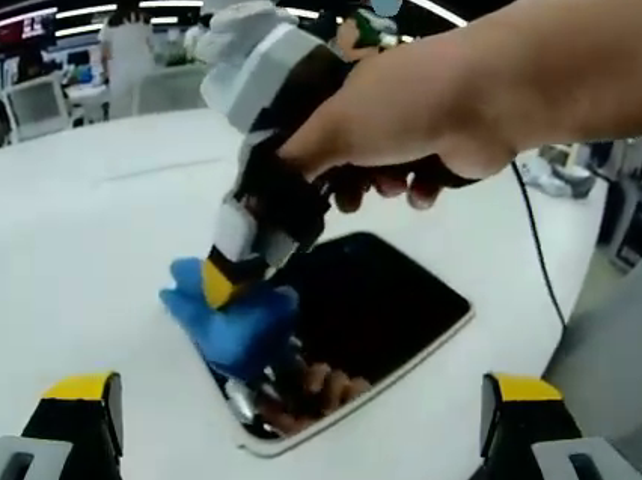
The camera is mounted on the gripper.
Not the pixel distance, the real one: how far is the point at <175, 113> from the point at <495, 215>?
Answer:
99.2 cm.
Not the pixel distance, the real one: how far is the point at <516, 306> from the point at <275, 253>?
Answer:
26.3 cm.
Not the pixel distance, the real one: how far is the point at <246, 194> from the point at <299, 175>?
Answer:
3.5 cm.
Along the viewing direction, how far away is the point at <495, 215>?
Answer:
48.1 cm.
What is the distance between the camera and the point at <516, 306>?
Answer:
28.5 cm.
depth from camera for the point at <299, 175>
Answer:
12.9 cm.
